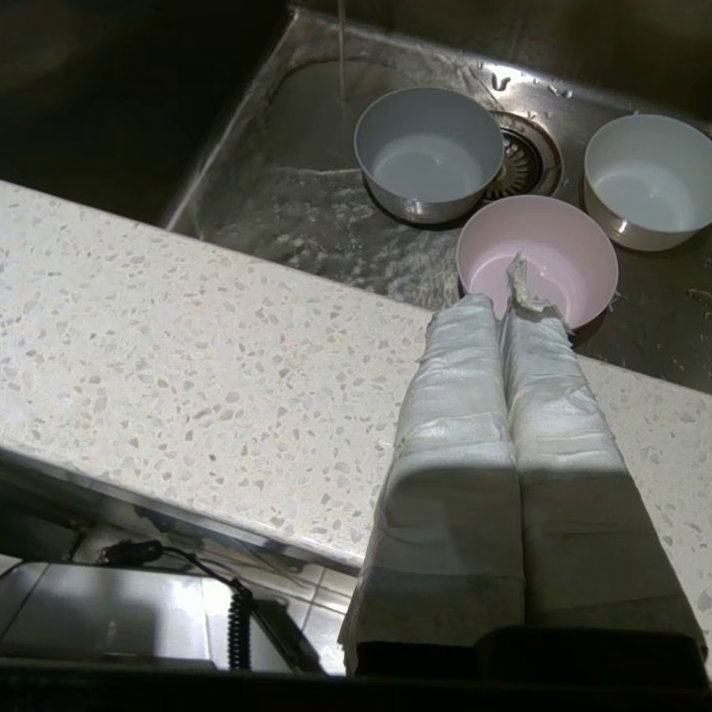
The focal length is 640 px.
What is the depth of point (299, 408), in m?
0.217
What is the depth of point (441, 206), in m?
0.524
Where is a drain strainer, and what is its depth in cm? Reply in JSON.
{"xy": [530, 171], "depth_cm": 57.7}
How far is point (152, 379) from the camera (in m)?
0.219
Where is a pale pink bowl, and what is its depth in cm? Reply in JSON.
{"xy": [534, 225], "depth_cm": 52.7}
